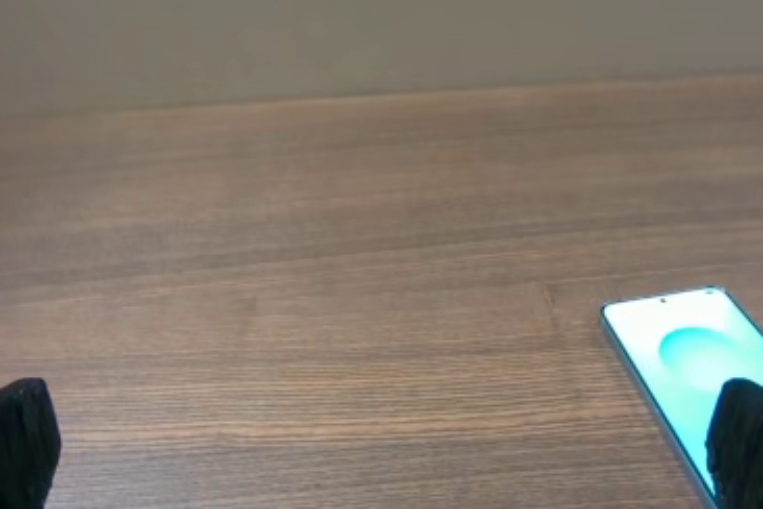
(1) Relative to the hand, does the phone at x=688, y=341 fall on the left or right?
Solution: right
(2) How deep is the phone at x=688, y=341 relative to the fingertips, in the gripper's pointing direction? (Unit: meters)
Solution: 0.186
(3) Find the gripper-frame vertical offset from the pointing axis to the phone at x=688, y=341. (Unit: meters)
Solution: down 0.142
